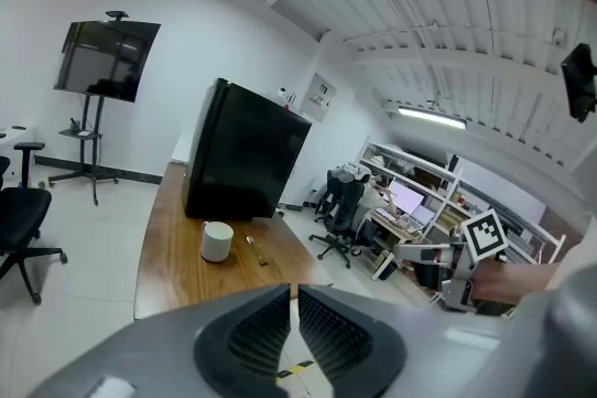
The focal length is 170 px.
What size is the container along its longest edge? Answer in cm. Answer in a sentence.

I'd guess 11.7 cm.

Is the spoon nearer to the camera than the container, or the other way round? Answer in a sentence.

I'd say the container.

